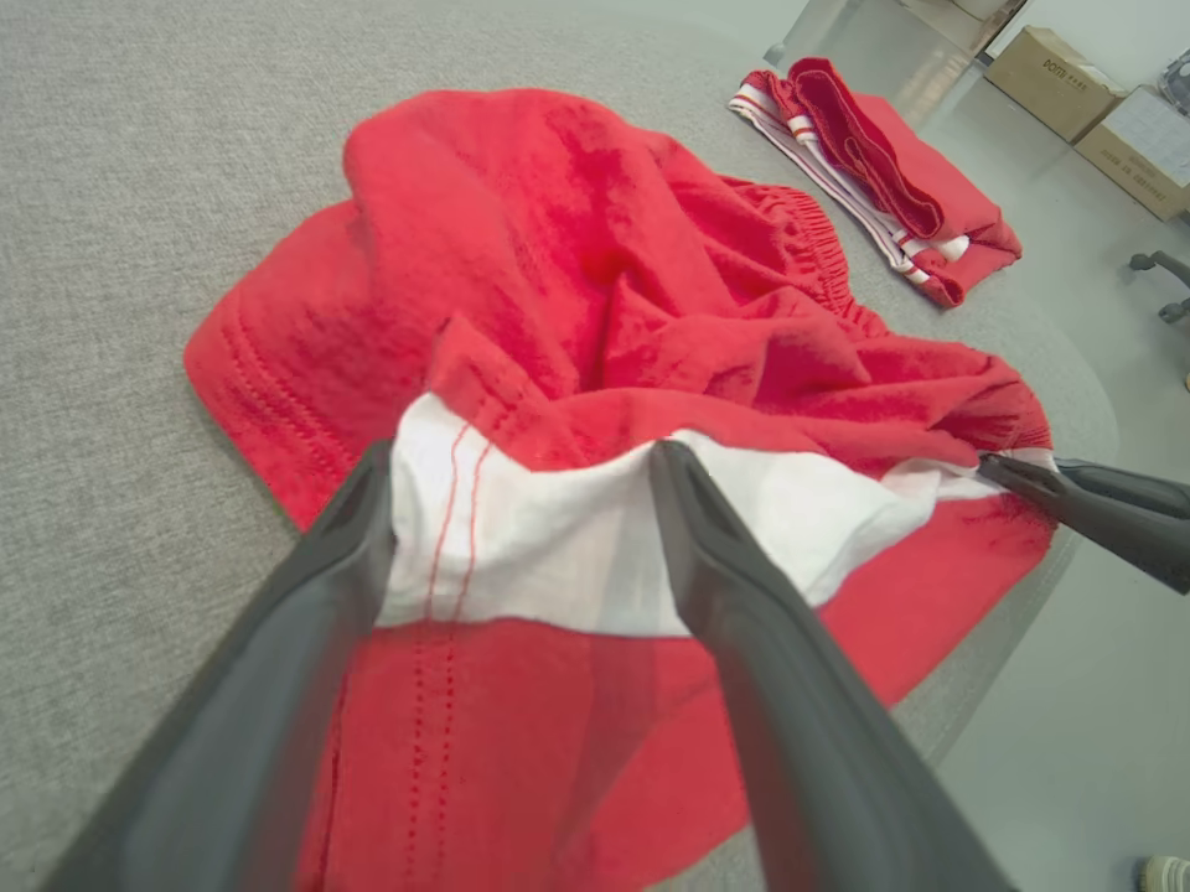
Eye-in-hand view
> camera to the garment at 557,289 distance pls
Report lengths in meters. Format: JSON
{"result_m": 0.19}
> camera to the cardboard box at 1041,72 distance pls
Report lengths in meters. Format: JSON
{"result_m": 2.82}
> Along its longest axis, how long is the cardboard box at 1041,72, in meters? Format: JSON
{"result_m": 0.57}
